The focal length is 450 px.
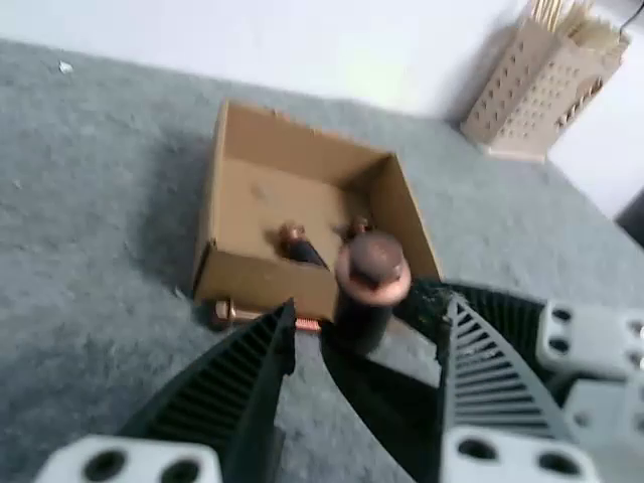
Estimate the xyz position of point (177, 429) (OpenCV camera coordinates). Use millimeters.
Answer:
(-26, 34, 83)

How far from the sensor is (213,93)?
0.45 metres

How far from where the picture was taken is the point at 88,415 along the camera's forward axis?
7.93 inches

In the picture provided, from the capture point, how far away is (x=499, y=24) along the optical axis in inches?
22.57

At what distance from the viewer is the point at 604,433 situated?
0.11 m

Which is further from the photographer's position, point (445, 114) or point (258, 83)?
point (445, 114)

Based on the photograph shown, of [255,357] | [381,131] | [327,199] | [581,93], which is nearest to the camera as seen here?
[255,357]

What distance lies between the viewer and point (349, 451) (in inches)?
9.40

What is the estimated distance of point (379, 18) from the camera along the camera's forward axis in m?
0.50

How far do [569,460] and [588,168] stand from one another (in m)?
0.96

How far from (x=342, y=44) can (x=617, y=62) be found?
38.5cm

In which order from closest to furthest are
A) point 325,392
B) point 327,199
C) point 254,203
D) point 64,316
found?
1. point 64,316
2. point 325,392
3. point 254,203
4. point 327,199

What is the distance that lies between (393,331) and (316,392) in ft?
0.27

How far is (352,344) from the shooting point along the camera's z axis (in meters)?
0.14

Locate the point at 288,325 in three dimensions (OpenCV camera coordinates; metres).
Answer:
(-0.009, 0.022, 0.120)

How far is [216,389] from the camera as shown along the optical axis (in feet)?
0.31

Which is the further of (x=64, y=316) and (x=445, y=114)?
(x=445, y=114)

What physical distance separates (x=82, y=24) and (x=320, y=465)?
1.298 feet

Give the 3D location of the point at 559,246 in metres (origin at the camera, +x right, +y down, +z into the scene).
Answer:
(0.265, 0.004, 0.507)

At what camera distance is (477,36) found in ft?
1.88

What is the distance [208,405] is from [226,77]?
445mm

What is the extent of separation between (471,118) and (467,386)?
2.052 ft

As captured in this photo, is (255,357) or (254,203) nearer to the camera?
(255,357)
